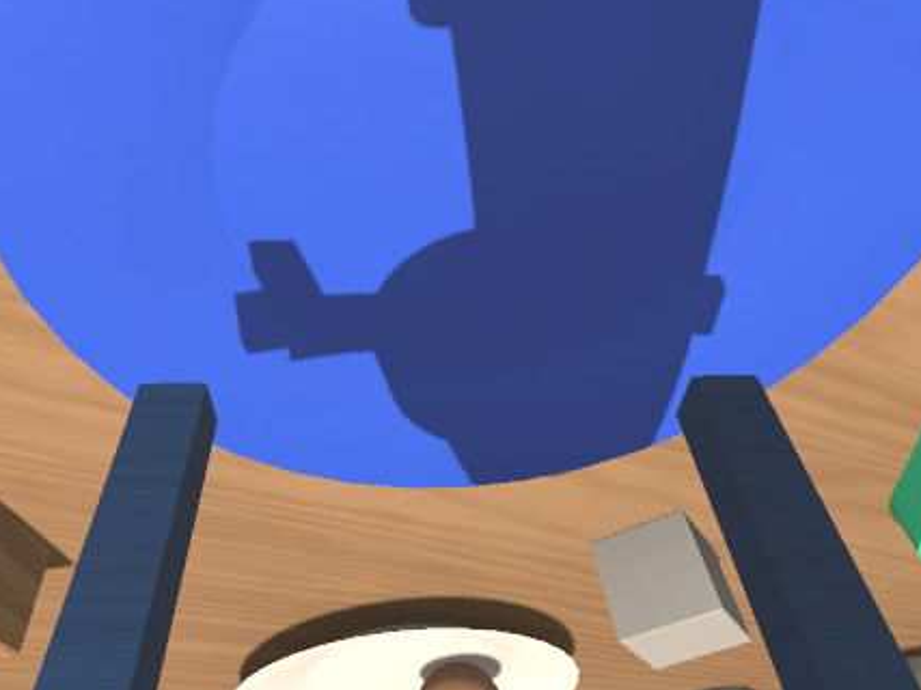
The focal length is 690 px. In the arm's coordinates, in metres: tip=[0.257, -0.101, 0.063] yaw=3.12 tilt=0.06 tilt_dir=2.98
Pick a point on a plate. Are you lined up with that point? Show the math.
Plate: at (473, 158)
Spot straight below the gripper: (415, 185)
Offset right in the picture ~ 0.015 m
Offset up in the picture ~ 0.007 m
Picture right, in the arm's axes = (cos(yaw), sin(yaw)) = (cos(3.12), sin(3.12)) = (-1.000, 0.022)
Picture up, in the arm's axes = (-sin(yaw), cos(yaw)) = (-0.022, -1.000)
Move = offset right * picture right + offset up * picture up = 0.015 * (-1.000, 0.022) + 0.007 * (-0.022, -1.000) = (-0.015, -0.007) m
Target = tip + move = (0.257, -0.101) + (-0.015, -0.007) = (0.242, -0.108) m
Length of the move = sqrt((-0.015)**2 + (-0.007)**2) = 0.017 m
Lined up (within 0.02 m)? 0.017 < 0.02, so yes
